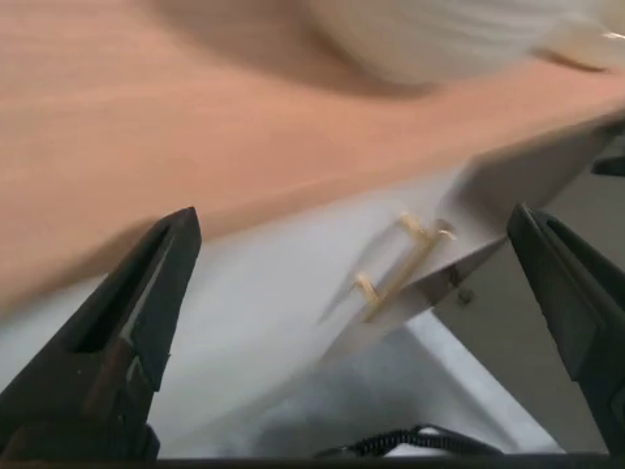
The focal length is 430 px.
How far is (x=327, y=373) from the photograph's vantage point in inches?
35.30

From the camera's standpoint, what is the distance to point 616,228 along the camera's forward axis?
0.603 meters

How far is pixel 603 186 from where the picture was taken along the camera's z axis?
0.593m

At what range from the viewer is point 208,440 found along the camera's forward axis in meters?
0.748

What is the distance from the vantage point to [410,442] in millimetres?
606

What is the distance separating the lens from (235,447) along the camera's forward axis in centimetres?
76.0

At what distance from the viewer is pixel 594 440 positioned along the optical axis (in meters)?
0.781

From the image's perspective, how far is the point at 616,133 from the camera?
20.91 inches

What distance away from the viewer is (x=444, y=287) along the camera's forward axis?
2.905ft
